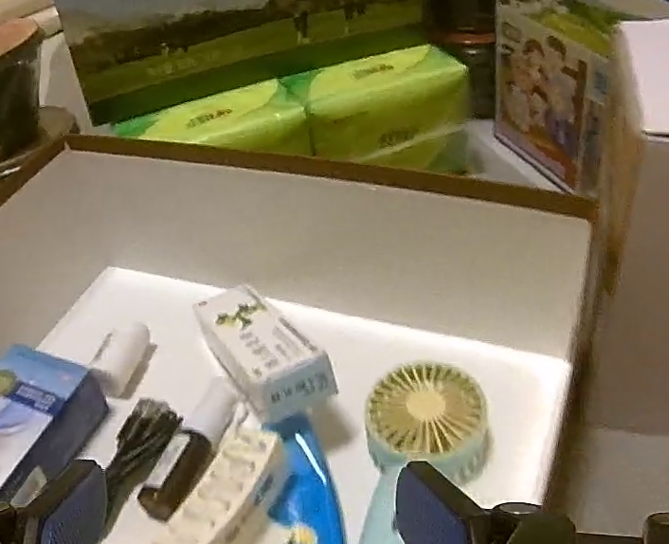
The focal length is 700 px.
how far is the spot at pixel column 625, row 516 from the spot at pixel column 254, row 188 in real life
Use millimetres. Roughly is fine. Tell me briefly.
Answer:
About 273 mm.
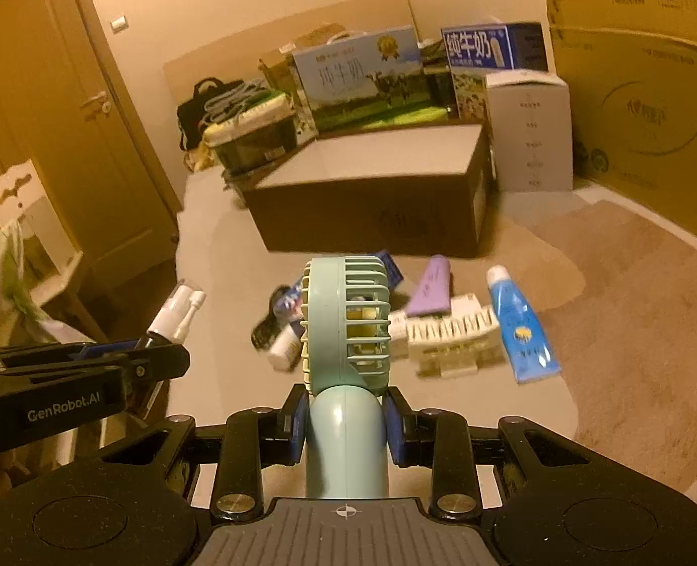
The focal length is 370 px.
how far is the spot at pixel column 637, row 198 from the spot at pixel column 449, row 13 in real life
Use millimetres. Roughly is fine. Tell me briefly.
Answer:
About 1540 mm.
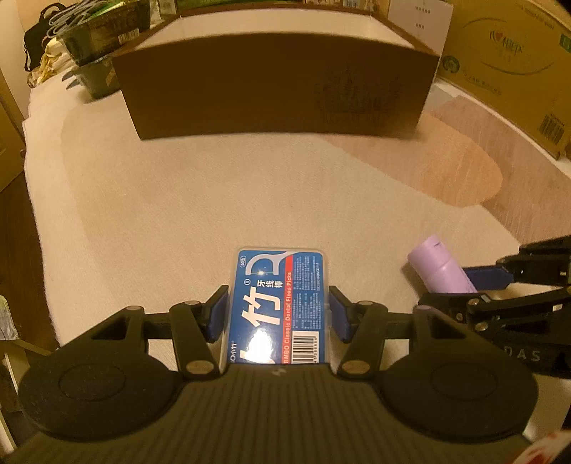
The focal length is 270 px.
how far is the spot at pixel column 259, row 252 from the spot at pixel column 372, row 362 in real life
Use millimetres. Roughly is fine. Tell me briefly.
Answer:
About 95 mm.
